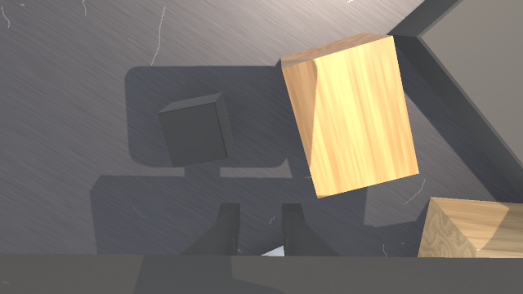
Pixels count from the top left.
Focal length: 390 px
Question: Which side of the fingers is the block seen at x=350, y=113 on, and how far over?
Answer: 0.03 m right.

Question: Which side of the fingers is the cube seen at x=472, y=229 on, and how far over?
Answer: 0.08 m right.

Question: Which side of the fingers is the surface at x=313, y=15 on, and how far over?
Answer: 0.02 m right.

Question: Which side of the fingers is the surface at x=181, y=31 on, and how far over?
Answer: 0.03 m left.

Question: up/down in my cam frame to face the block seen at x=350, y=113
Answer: Up.

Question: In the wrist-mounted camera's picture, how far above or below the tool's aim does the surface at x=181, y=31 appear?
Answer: 0.07 m up.

